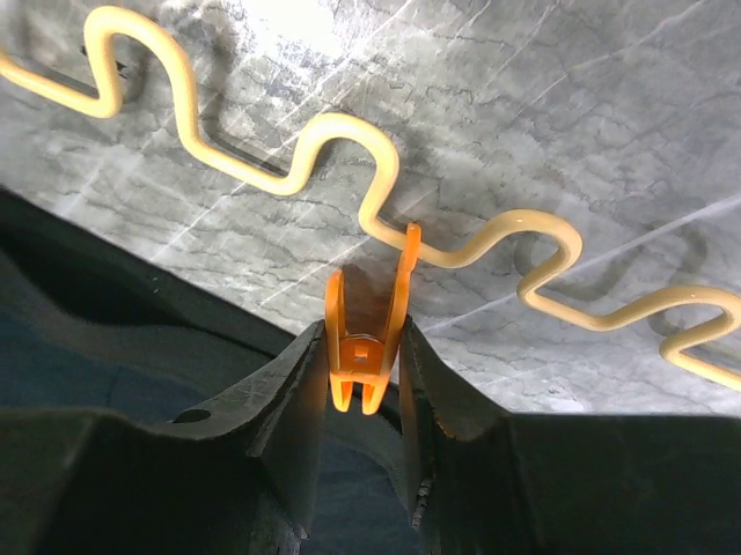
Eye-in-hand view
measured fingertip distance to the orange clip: 0.9 cm.
